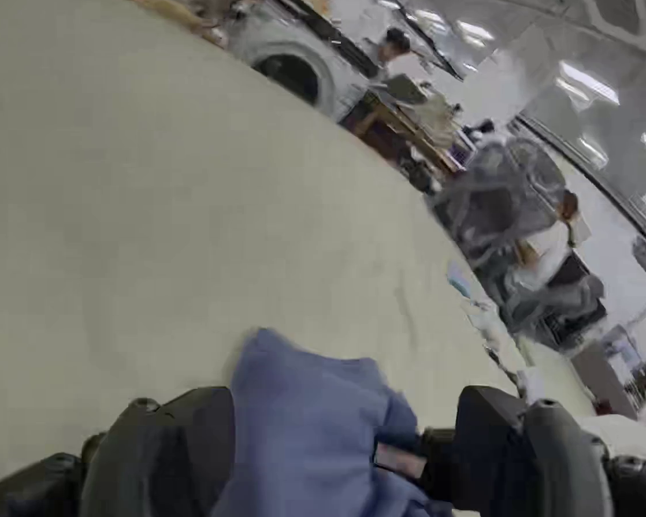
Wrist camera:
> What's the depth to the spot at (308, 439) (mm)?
approx. 216 millimeters
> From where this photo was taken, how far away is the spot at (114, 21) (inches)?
approx. 18.9 inches
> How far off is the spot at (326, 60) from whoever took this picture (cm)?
approx. 119.1 centimeters
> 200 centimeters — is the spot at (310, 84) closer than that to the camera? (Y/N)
Y
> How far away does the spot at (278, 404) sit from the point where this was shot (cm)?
approx. 22.3 centimeters
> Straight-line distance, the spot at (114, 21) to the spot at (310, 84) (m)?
approx. 0.924 meters
